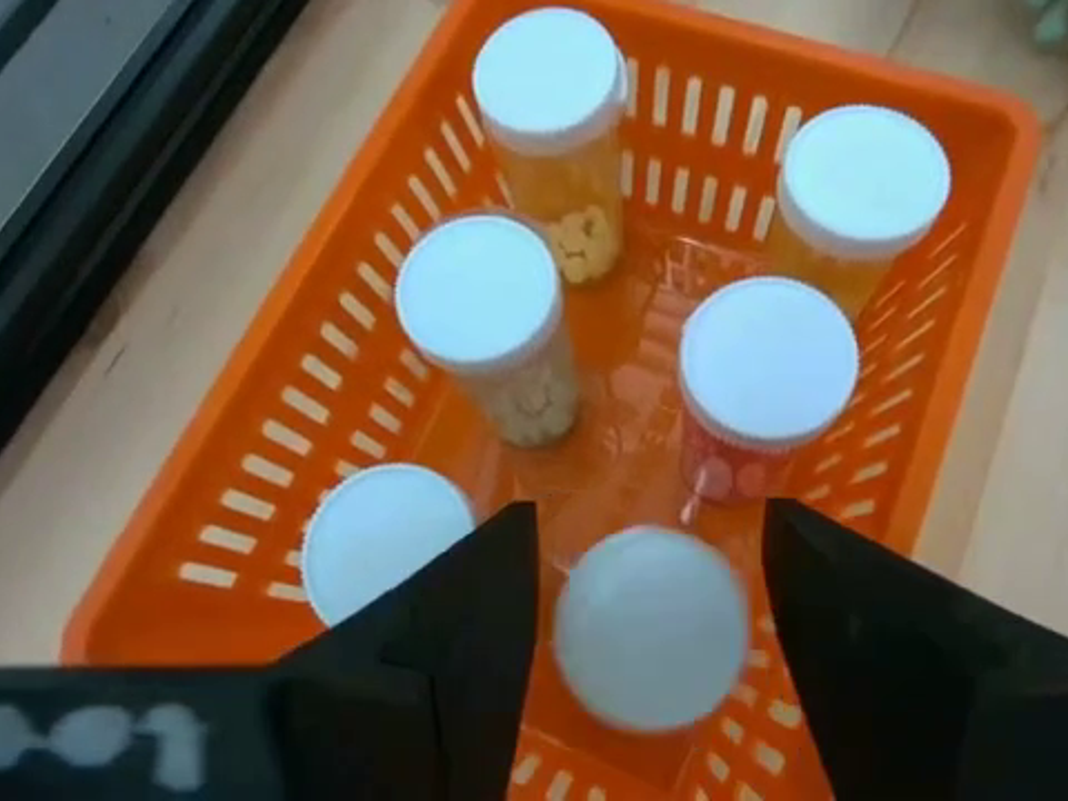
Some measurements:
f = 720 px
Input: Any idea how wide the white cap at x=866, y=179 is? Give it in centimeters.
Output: 2.5 centimeters or so.
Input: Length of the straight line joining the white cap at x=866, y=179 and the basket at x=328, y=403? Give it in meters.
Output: Roughly 0.106 meters in a straight line.
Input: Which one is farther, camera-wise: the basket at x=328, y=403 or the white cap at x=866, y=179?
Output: The basket is farther.
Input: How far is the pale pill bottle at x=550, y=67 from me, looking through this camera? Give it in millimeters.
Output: Approximately 125 millimeters.
